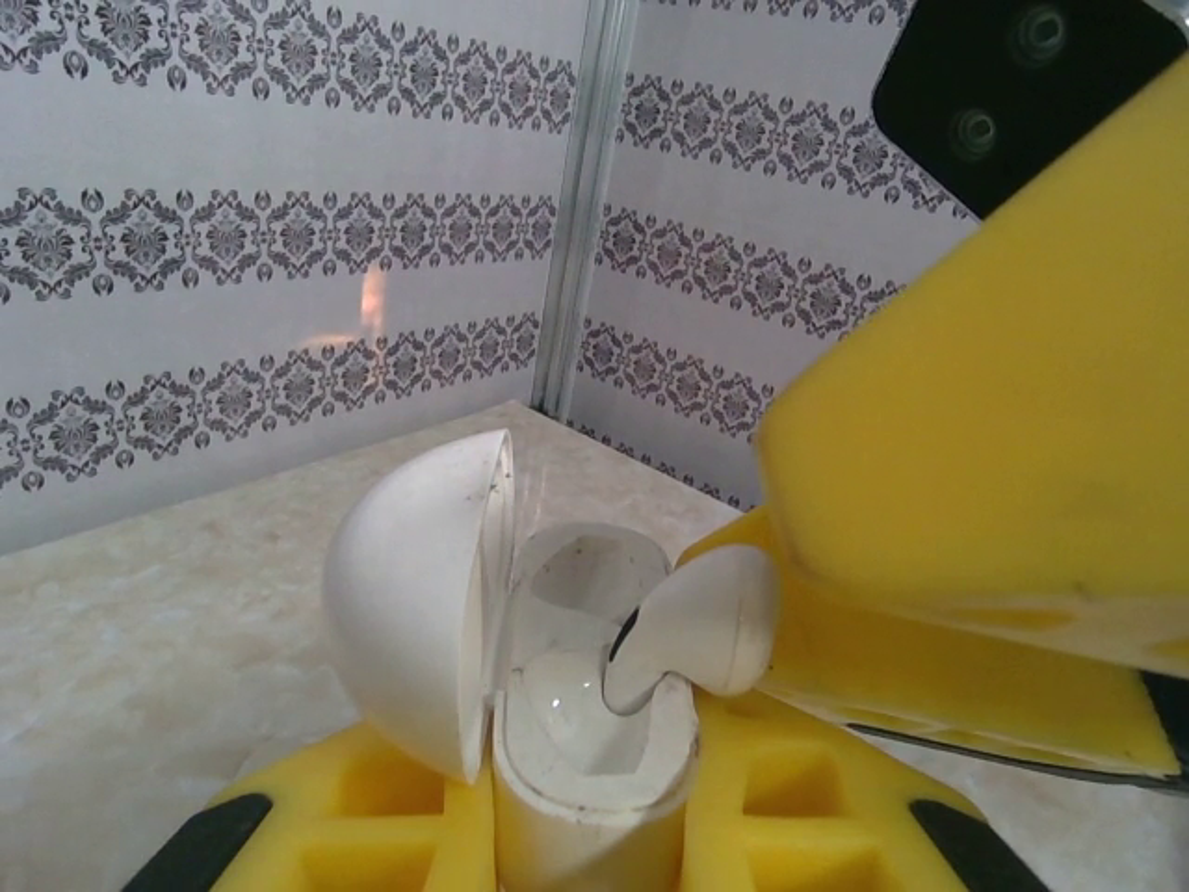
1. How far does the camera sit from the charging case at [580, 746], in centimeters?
6.9 centimeters
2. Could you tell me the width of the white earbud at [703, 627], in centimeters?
1.5 centimeters
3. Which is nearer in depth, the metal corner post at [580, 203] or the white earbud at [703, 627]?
the white earbud
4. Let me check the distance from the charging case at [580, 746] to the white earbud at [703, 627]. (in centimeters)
1.6 centimeters
